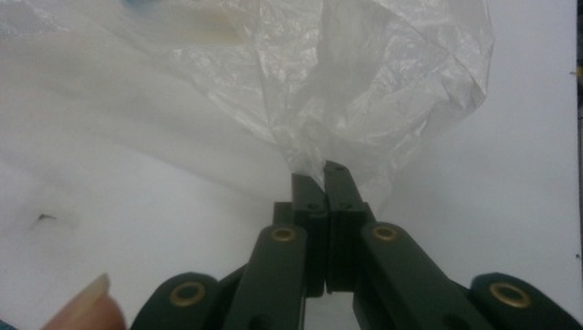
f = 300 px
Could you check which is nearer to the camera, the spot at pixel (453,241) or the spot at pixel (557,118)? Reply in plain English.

Closer: the spot at pixel (453,241)

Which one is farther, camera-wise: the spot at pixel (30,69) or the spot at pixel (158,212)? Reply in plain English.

The spot at pixel (30,69) is the farther one.

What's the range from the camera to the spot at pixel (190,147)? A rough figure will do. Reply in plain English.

Estimated at 18 cm.

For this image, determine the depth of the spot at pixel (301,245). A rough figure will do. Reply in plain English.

The camera is 7 cm from the spot at pixel (301,245).

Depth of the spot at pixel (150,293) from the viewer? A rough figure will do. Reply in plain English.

I'd estimate 15 cm.

